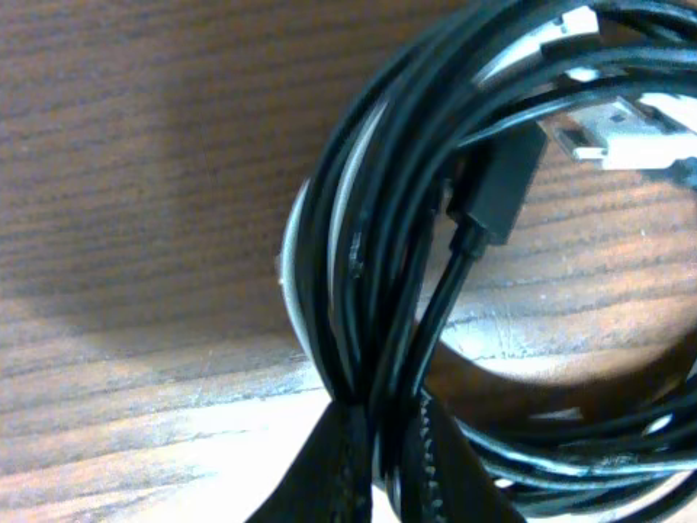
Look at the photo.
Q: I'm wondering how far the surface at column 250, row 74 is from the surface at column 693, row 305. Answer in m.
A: 0.126 m
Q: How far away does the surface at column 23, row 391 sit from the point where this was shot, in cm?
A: 11.9 cm
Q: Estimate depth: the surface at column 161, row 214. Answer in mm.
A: 111 mm
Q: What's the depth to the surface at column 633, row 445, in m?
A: 0.107 m
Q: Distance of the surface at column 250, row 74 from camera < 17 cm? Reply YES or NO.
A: YES
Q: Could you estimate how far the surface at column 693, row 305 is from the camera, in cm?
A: 11.8 cm
